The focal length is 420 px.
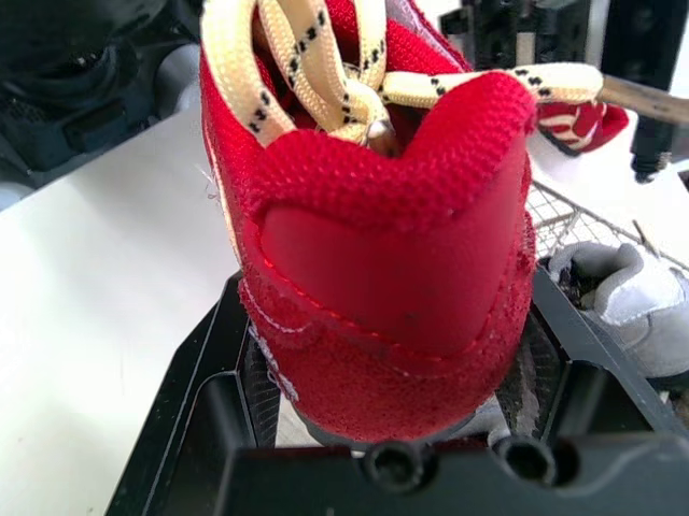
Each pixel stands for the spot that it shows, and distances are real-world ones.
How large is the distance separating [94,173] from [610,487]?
0.322 m

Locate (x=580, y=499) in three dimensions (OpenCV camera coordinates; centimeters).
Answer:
(2.8, 2.8, 4.8)

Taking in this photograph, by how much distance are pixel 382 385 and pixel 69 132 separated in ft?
1.332

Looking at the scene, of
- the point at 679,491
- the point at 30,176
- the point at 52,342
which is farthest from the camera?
the point at 30,176

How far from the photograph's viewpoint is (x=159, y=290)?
0.287 m

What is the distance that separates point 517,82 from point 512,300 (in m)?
0.031

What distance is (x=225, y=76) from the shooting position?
52 millimetres

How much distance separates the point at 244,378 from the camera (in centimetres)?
6.7

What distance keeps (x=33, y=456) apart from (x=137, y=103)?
293mm

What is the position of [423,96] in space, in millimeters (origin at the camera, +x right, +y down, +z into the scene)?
(12, -23, 61)

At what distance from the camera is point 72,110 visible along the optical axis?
0.358m

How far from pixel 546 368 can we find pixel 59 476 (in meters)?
0.291

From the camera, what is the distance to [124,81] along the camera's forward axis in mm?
373

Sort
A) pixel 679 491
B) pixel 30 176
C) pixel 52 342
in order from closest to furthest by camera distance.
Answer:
pixel 679 491 → pixel 52 342 → pixel 30 176

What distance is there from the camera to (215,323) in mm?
74

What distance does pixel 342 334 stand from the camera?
0.056m

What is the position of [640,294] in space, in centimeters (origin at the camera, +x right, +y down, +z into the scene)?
(12.3, 1.5, 17.1)

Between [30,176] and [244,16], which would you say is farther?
[30,176]

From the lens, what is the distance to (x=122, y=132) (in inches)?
14.96

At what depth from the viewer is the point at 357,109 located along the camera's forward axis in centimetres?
6.1

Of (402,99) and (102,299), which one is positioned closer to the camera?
(402,99)

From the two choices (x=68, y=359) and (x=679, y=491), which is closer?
(x=679, y=491)

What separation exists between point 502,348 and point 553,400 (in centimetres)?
1.2
